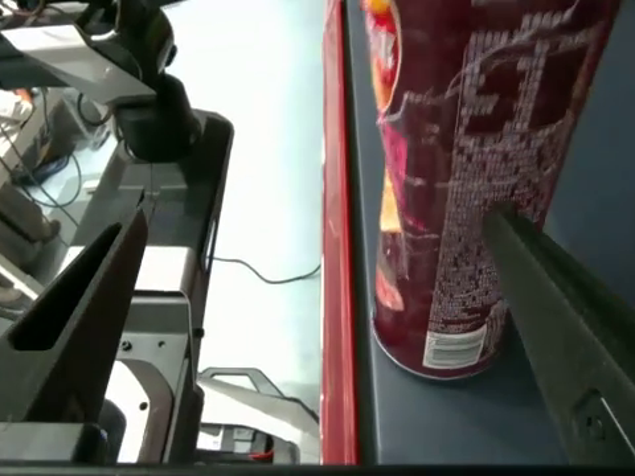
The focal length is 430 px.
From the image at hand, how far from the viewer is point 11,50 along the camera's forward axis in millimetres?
372

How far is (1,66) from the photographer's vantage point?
386 mm

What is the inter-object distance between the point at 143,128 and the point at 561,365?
0.443 m

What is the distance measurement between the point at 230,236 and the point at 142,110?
1.003 metres

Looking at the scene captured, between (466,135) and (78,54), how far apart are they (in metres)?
0.368

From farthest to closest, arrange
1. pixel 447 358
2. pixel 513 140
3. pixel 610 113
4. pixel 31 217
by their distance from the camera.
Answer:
pixel 31 217 > pixel 610 113 > pixel 447 358 > pixel 513 140

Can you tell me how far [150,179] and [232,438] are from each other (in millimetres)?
681

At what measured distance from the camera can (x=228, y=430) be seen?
0.942 metres

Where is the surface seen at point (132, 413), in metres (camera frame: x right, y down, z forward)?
(-0.150, 0.143, 0.340)

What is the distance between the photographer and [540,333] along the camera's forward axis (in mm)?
101

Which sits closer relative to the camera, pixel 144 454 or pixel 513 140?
pixel 513 140

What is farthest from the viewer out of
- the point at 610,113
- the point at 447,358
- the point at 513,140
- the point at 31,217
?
the point at 31,217

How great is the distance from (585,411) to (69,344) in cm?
9.7

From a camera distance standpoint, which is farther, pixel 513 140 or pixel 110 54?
pixel 110 54

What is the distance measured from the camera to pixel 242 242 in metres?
1.391

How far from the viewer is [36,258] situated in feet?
5.164

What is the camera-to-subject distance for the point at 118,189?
0.469m

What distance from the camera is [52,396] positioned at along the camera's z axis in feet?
0.234

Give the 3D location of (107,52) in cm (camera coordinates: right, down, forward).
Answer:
(-18.2, -16.2, 36.1)

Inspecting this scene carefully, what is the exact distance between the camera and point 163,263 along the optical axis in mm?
407

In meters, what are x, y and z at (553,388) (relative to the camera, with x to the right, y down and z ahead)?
(0.049, 0.032, 0.096)

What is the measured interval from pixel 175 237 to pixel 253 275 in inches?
34.86
